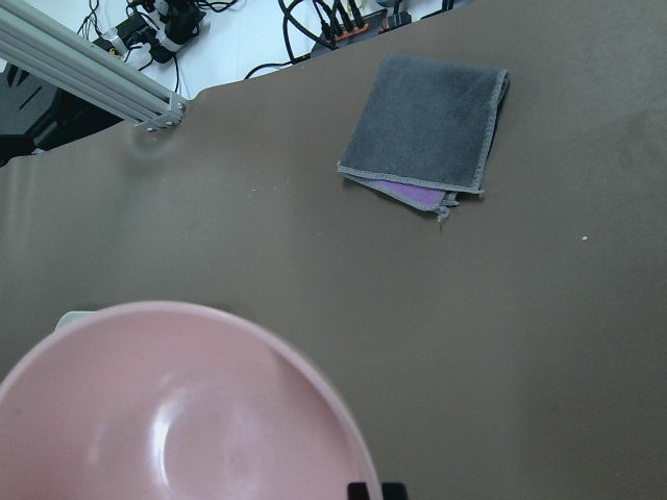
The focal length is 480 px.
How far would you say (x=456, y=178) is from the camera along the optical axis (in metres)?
0.394

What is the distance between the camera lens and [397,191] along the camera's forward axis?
1.372 feet

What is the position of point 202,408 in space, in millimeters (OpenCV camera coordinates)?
(-54, 65, 196)

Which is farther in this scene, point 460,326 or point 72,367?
point 460,326

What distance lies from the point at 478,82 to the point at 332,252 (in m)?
0.191

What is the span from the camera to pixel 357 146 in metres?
0.441

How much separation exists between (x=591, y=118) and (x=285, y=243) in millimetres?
284

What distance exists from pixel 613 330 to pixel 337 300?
21.7 cm

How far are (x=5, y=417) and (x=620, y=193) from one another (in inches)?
14.74

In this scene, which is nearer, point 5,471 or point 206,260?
point 5,471

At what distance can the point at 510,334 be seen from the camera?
357 millimetres

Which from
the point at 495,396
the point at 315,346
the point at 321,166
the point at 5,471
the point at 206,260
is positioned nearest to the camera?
the point at 5,471

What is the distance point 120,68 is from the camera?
1.669ft

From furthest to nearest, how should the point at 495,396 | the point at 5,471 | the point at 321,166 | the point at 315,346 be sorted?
the point at 321,166
the point at 315,346
the point at 495,396
the point at 5,471

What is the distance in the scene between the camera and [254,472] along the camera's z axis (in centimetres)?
19.4

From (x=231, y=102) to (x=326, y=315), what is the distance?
27.9 cm

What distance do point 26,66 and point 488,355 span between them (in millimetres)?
501

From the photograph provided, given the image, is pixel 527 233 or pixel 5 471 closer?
pixel 5 471

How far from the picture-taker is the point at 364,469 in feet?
0.502

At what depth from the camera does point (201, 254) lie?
53.3cm

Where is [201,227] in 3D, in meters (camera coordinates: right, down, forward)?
(-0.150, -0.023, 0.541)

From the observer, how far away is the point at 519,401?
1.133 feet

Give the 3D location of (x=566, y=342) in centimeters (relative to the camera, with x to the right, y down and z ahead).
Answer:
(16.2, 6.6, 33.8)
